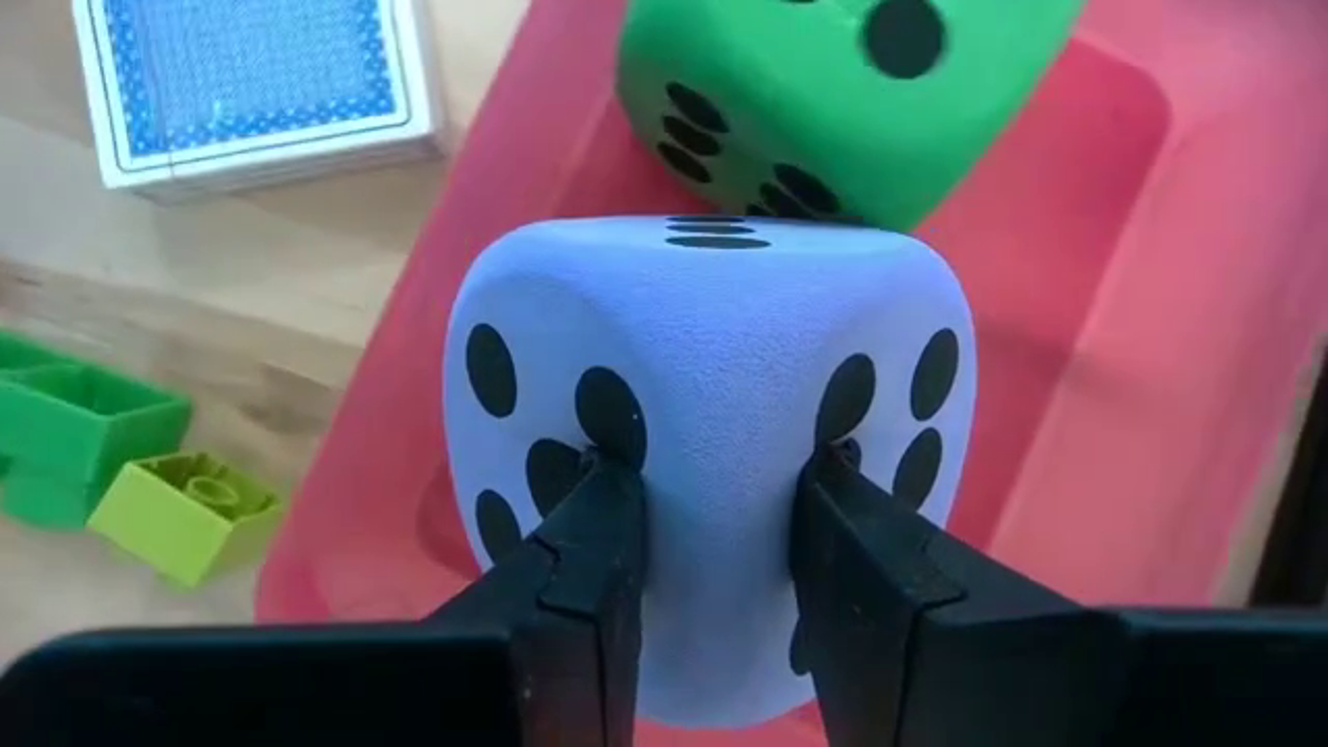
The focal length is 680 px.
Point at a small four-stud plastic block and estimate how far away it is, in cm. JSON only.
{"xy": [86, 418], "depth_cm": 16.9}
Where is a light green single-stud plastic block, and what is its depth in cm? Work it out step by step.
Pixel: (187, 511)
Endpoints: (121, 472), (257, 557)
Apparent size = √((257 - 121)² + (557 - 472)²) = 160 px
Actual size ≈ 4.0 cm
Depth = focal length · actual size / apparent size = 680 · 4.0 / 160 = 17.0 cm
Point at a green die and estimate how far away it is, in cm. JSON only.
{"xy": [822, 106], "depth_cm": 12.4}
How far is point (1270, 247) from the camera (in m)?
0.21
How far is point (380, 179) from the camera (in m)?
0.20
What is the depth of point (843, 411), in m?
0.10
